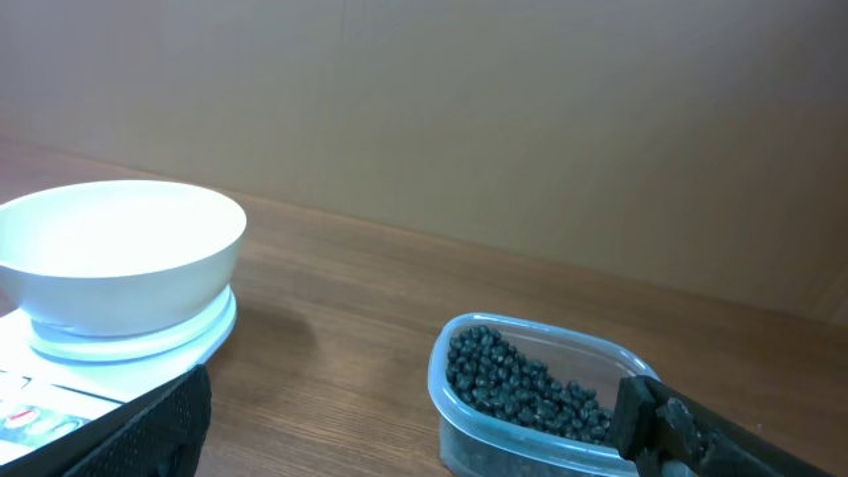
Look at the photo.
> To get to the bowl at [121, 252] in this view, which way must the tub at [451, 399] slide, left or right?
left
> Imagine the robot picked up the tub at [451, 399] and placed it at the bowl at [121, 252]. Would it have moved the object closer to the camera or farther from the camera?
farther
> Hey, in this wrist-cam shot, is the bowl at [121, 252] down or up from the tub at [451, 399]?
up
